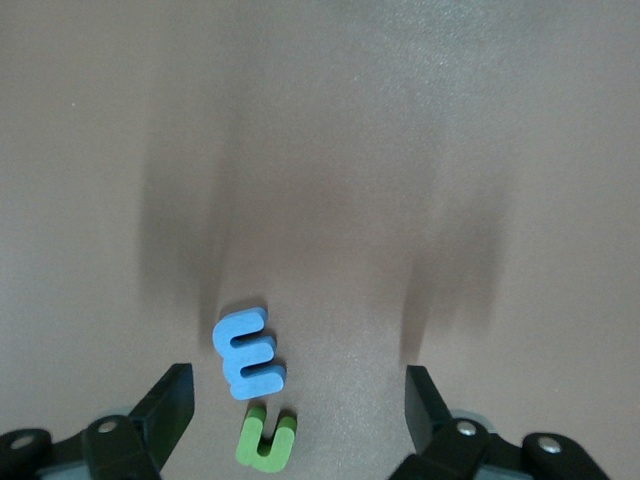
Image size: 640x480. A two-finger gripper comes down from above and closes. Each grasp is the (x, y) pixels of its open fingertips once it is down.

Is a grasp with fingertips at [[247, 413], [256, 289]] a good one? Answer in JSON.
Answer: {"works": false, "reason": "blocked"}

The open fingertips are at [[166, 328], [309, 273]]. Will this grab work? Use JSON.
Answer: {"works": false, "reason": "slips"}

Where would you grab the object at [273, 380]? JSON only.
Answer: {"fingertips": [[201, 366], [300, 336]]}

